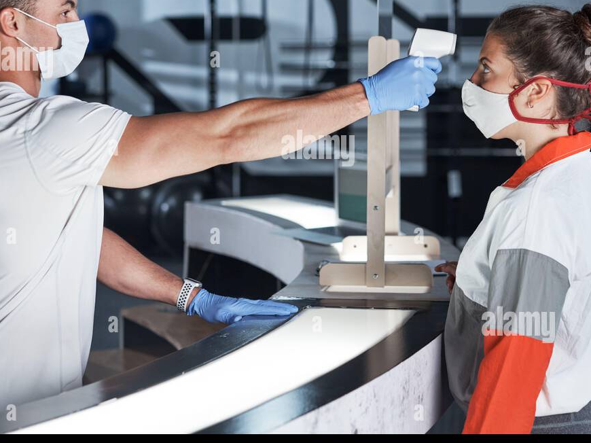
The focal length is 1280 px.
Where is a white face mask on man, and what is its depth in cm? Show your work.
Location: (64, 51)
Edge pixels: (43, 79), (79, 20)
Apparent size = √((79 - 43)² + (79 - 20)²) = 69 px
True size ≈ 11.3 cm
Distance from the camera = focal length · true size / apparent size = 1280 · 11.3 / 69 = 209.6 cm
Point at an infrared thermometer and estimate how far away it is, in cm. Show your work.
Location: (431, 45)
Edge pixels: (407, 109), (440, 30)
Apparent size = √((440 - 407)² + (109 - 30)²) = 86 px
True size ≈ 13.7 cm
Distance from the camera = focal length · true size / apparent size = 1280 · 13.7 / 86 = 203.9 cm
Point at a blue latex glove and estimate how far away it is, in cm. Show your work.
Location: (233, 307)
Edge pixels: (187, 306), (299, 309)
Apparent size = √((299 - 187)² + (309 - 306)²) = 112 px
True size ≈ 18.8 cm
Distance from the camera = focal length · true size / apparent size = 1280 · 18.8 / 112 = 214.9 cm
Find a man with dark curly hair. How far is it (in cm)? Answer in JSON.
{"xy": [56, 187], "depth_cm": 190.1}
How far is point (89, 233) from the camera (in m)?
1.987
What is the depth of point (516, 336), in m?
1.744
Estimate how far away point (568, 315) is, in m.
1.830
